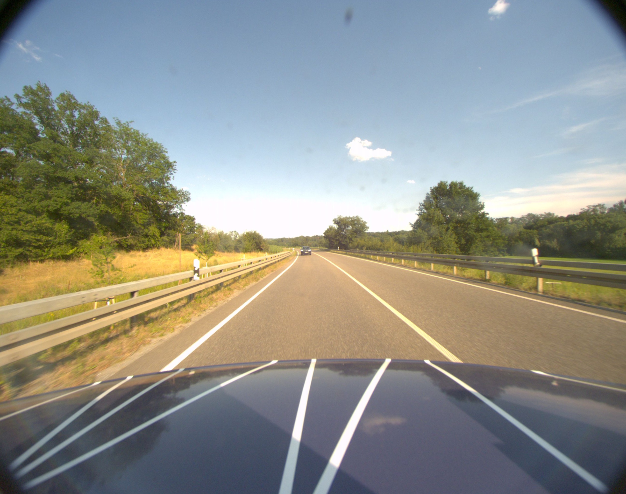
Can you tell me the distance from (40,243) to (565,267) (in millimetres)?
38627

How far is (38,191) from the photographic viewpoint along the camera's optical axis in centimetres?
2287

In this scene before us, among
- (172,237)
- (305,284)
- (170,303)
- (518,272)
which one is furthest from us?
(172,237)

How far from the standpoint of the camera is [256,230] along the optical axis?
62627mm

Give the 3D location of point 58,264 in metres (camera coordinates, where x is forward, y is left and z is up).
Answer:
(24.11, 28.08, -1.68)

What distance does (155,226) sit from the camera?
4350cm

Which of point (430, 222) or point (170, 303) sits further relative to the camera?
point (430, 222)

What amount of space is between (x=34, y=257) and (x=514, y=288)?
129 ft

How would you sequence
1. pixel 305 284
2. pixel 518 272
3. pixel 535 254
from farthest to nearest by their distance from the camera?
1. pixel 305 284
2. pixel 518 272
3. pixel 535 254

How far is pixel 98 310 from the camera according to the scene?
11.3ft

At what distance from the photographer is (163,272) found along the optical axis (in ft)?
78.6

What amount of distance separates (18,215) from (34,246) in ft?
10.7

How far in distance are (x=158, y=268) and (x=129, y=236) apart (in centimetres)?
1397

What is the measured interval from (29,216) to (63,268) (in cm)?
627

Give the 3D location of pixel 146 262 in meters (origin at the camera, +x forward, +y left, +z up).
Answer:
(29.50, 22.53, -1.74)

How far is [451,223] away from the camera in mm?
46162

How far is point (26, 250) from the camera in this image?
22030 mm

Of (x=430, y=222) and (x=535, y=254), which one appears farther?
(x=430, y=222)

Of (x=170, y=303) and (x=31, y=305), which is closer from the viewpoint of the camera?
(x=170, y=303)

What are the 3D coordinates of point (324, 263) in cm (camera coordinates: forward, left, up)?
(2036, -95, -132)

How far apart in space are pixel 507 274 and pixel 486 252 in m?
52.9

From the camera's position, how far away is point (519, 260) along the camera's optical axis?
7800 millimetres

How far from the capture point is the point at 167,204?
48639mm
